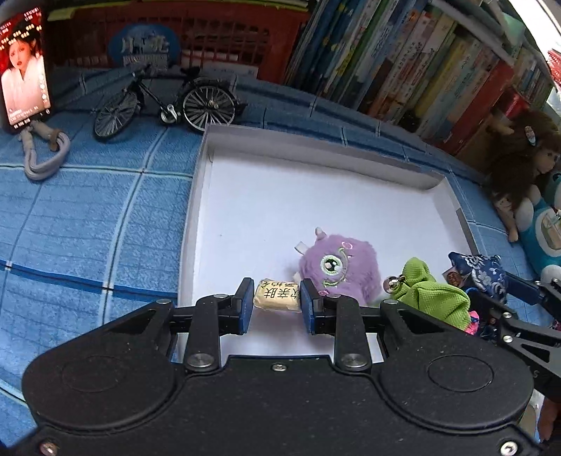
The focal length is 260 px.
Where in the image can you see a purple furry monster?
(338,268)

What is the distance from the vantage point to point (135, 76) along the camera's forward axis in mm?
238

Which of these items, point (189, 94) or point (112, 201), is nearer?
point (112, 201)

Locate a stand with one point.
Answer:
[43,169]

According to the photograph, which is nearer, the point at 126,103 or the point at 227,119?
the point at 126,103

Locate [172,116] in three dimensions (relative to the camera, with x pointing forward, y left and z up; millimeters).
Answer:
(252, 116, 115)

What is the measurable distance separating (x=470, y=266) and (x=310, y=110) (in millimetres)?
269

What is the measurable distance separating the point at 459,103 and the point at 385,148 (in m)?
0.207

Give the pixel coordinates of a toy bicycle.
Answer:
(169,114)

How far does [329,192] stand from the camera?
0.257 metres

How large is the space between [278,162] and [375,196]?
113mm

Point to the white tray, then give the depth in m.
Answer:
(315, 150), 0.256 m

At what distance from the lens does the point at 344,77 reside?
331mm

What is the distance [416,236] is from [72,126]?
0.415m

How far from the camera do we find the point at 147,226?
0.614 ft

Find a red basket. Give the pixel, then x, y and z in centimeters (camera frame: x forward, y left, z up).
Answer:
[177, 28], at (23.1, 12.0, 22.8)

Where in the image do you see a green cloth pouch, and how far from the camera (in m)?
[431,294], 0.154 m

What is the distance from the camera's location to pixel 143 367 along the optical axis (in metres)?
0.052

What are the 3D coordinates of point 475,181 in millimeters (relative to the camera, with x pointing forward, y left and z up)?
(404, -387, 80)

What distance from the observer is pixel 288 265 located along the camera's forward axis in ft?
0.672

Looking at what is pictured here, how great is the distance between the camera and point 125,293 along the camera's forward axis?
15.8 cm

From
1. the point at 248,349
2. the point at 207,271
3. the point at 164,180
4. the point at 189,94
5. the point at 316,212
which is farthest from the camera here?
the point at 189,94

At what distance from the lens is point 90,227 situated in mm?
172
